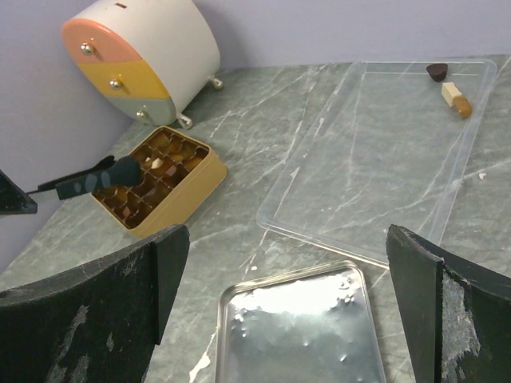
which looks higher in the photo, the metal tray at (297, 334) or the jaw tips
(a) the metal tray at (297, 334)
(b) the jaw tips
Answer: b
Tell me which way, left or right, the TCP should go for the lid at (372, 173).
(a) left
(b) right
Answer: b
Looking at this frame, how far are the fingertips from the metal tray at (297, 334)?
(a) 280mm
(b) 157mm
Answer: a
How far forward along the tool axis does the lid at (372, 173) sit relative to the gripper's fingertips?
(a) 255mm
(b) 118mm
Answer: a
